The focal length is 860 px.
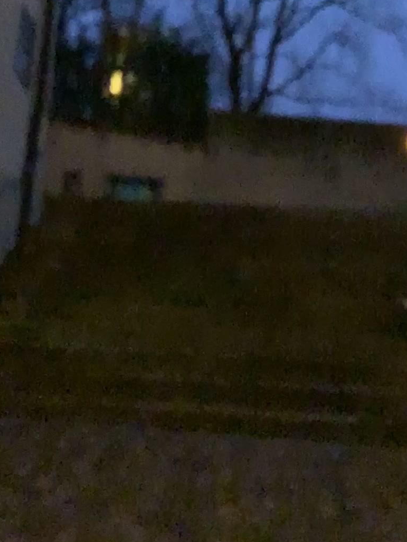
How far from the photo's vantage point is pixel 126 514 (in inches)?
141

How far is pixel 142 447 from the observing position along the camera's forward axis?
4675 millimetres

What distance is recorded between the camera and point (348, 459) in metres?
4.59

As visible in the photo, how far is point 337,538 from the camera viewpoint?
3385mm

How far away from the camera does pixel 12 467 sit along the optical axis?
13.8 feet
